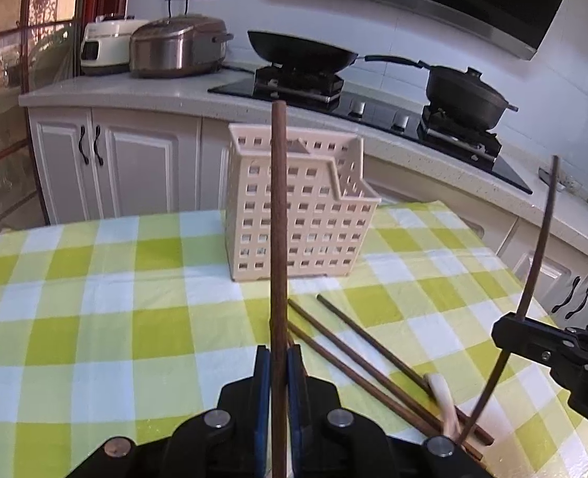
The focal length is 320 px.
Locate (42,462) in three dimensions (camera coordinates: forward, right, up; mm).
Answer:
(140, -188, -159)

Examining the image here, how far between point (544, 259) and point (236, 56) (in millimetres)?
1219

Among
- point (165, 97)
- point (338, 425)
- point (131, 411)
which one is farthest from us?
point (165, 97)

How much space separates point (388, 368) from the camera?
28.0cm

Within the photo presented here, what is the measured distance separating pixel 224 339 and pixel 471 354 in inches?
10.66

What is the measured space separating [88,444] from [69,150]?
98.6cm

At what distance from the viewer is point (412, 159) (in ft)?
1.908

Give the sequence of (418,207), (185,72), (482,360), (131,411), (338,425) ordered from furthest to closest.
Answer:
(185,72)
(418,207)
(482,360)
(131,411)
(338,425)

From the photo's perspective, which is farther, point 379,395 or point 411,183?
point 411,183

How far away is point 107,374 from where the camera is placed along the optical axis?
8.68 inches

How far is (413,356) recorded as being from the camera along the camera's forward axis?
11.65 inches

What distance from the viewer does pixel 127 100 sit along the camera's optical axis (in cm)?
67.8

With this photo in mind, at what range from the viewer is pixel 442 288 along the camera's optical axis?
0.399 metres

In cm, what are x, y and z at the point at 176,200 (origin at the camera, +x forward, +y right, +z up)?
(83.4, -31.5, 11.0)

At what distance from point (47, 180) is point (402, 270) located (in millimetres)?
1224

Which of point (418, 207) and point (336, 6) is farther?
point (336, 6)

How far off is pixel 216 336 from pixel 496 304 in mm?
382

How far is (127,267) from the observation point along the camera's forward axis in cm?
32.7

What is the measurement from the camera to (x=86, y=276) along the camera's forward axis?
0.991ft

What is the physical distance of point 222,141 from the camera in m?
0.701

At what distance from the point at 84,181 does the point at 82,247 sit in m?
0.725

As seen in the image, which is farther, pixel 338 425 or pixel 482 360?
pixel 482 360

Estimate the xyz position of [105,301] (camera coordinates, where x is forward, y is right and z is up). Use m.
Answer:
(0.282, -0.191, -0.059)
